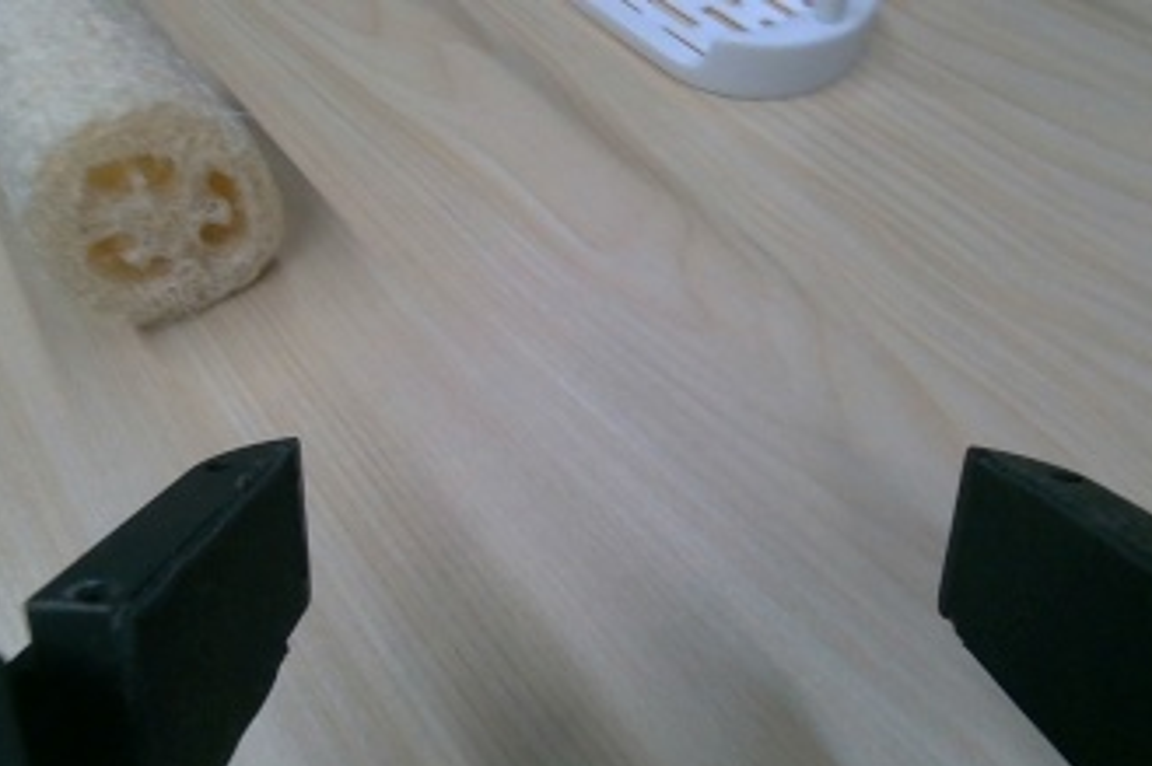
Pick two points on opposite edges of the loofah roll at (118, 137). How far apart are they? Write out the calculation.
Actual size ~ 4.3 cm
Opposite edges: (1, 184), (219, 97)
Size in the image = sqrt((219 - 1)**2 + (184 - 97)**2) = 235 px
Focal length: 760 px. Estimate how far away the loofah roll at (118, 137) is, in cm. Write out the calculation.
Distance = focal length * actual size / size in the image = 760 * 4.3 / 235 = 13.9 cm
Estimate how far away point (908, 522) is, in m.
0.145
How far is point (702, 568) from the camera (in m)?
0.141
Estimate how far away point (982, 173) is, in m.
0.195
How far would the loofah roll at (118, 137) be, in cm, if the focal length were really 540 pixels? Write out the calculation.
Distance = focal length * actual size / size in the image = 540 * 4.3 / 235 = 9.9 cm
